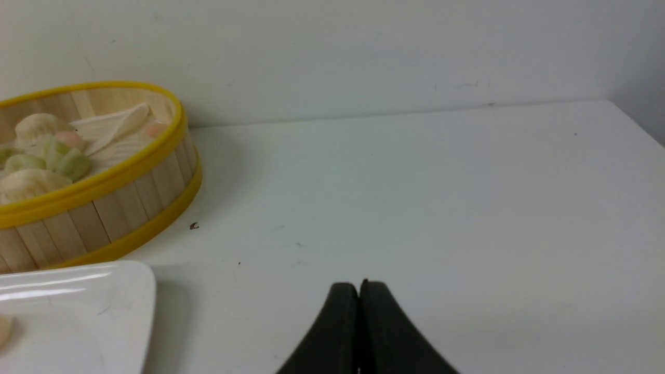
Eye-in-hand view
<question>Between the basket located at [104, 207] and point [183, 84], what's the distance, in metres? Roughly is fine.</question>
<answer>The distance of the basket located at [104, 207] from point [183, 84] is about 0.24 meters.</answer>
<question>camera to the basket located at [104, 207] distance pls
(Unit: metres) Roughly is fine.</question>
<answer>The basket located at [104, 207] sits 0.38 meters from the camera.</answer>
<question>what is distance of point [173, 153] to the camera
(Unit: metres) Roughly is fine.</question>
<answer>In this image, the depth of point [173, 153] is roughly 0.43 meters.</answer>
